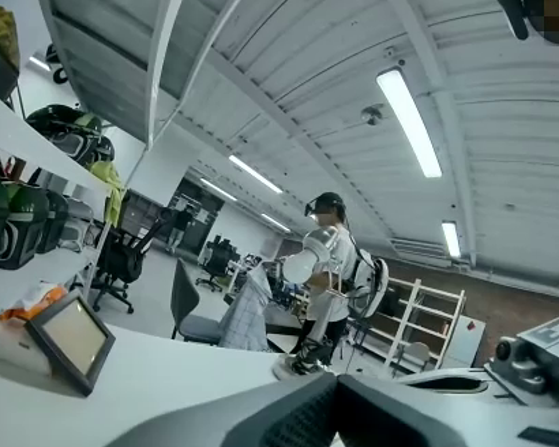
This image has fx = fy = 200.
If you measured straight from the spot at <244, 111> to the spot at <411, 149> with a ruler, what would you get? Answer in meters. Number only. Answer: 2.352
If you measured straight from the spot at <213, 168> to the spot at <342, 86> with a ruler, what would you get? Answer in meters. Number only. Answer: 3.646
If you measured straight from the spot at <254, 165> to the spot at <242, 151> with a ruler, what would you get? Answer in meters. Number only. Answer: 0.451
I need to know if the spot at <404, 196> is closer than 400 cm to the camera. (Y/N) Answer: Y
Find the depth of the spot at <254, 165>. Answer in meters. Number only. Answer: 4.612
